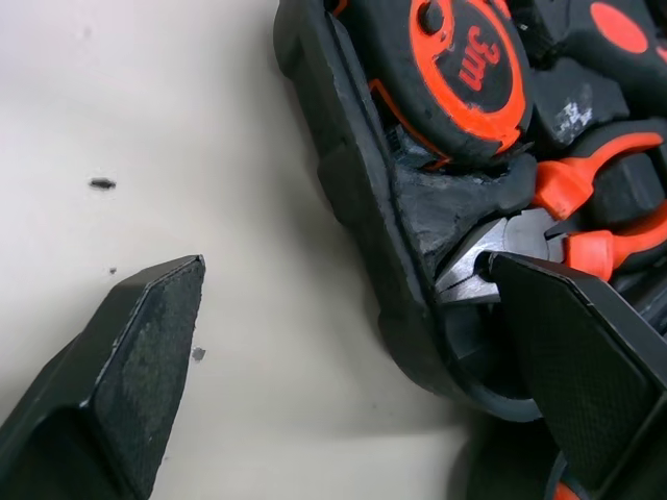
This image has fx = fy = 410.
Which one's further back, the surface at (236, 483) or the surface at (431, 401)?
Answer: The surface at (431, 401).
Which one's further back, the surface at (34, 354) or the surface at (371, 432)?
Answer: The surface at (371, 432).
Tell me how far it is between the case near (360, 197) and the surface at (78, 27). Use cm.
Answer: Approx. 8.8 cm.
Let me know the depth of the surface at (221, 464). Use cm.
Answer: Approx. 9.5 cm.
the depth at the case near (360, 197)? Use cm.
Answer: Approx. 10.7 cm.
Need depth of the surface at (383, 292) from the camera. Use cm.
Answer: Approx. 11.2 cm.
